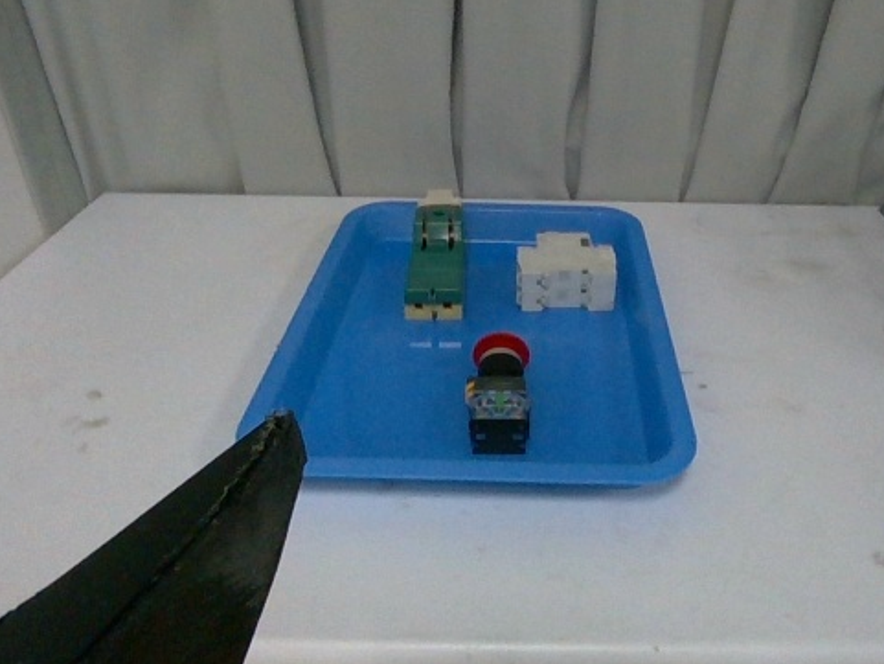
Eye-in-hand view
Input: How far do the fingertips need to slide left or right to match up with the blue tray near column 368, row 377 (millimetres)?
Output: Should be 117 millimetres left.
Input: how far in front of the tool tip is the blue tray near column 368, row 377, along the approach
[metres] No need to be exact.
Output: Close to 0.34 metres.
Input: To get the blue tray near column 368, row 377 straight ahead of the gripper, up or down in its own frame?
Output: You'd move down.
